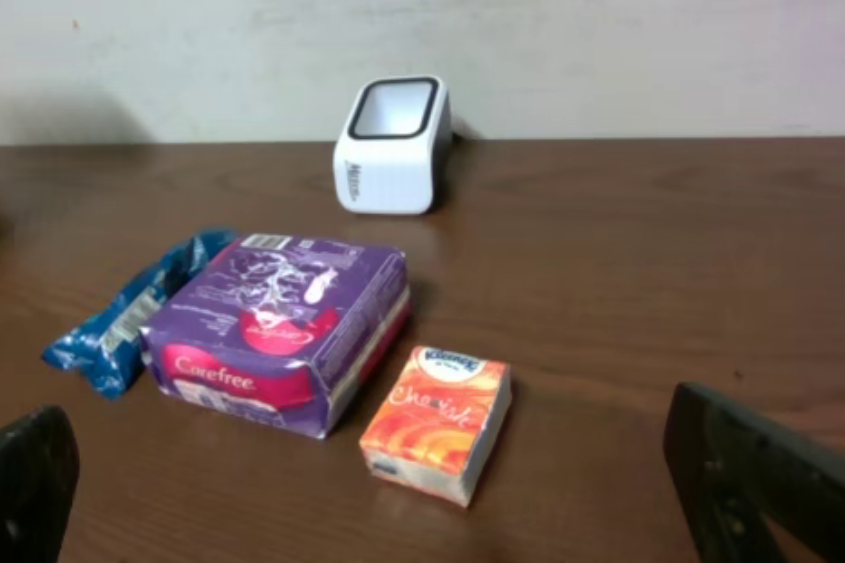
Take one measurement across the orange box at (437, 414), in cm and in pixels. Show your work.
Actual size ~ 7.0 cm
Edge pixels: (409, 485), (462, 354)
Size in pixels = sqrt((462 - 409)**2 + (485 - 354)**2) = 141 px
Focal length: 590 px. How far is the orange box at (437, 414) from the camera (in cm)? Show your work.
Depth = focal length * actual size / size in pixels = 590 * 7.0 / 141 = 29.3 cm
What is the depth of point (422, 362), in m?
0.31
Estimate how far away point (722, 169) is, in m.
0.48
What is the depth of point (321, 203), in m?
0.56
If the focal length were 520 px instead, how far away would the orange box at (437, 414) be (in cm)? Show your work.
Depth = focal length * actual size / size in pixels = 520 * 7.0 / 141 = 25.8 cm
